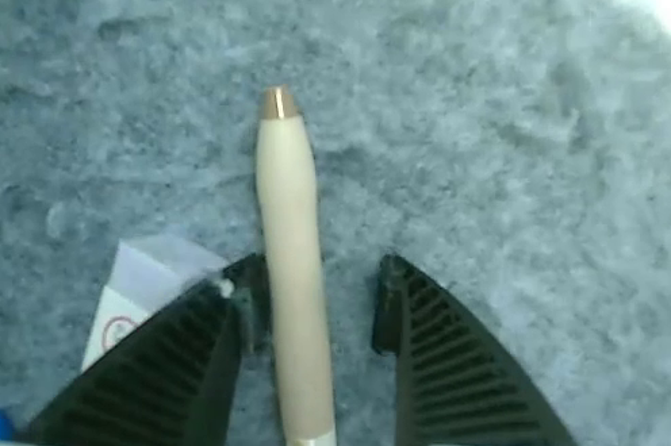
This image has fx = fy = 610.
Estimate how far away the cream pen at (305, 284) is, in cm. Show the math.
Real span ~ 1.0 cm
Endpoints: (270, 288), (324, 283)
Span in pixels = sqrt((324 - 270)**2 + (288 - 283)**2) = 54 px
Depth = focal length * real span / span in pixels = 610 * 1.0 / 54 = 11.3 cm
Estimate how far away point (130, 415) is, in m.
0.084
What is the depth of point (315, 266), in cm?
11.0
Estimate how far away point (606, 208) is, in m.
0.116
